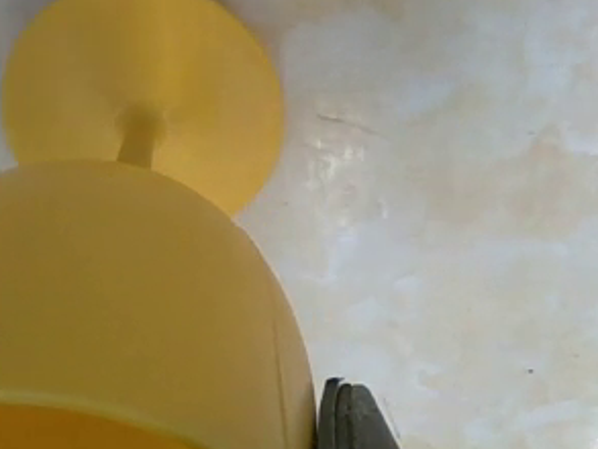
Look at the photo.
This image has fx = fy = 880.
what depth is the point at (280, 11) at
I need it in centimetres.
It's about 24.1 cm away.
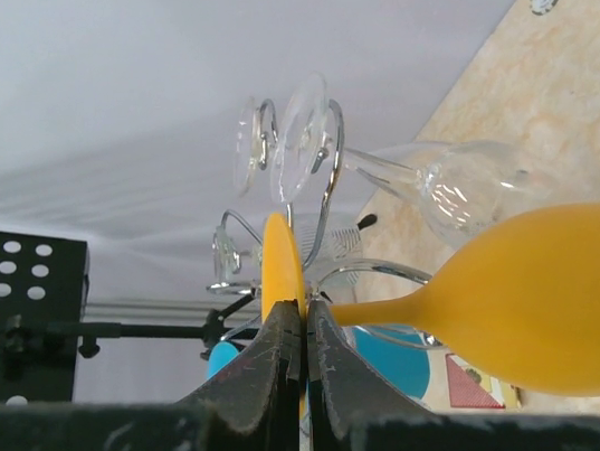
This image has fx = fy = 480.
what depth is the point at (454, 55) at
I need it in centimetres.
It's about 64.0 cm away.
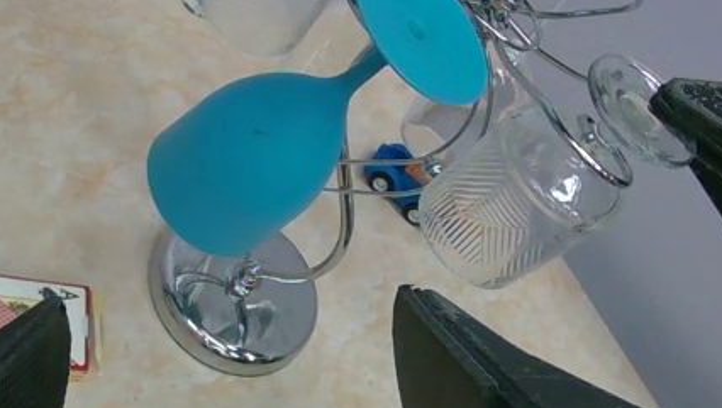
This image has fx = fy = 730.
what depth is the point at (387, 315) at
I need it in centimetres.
It's about 68.5 cm away.
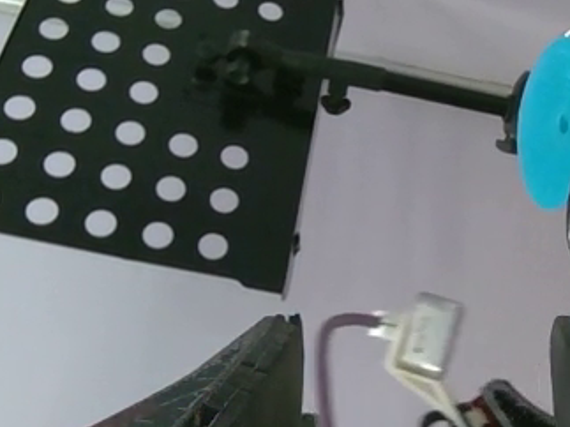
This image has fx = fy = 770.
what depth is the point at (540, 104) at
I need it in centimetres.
It's about 33.5 cm away.
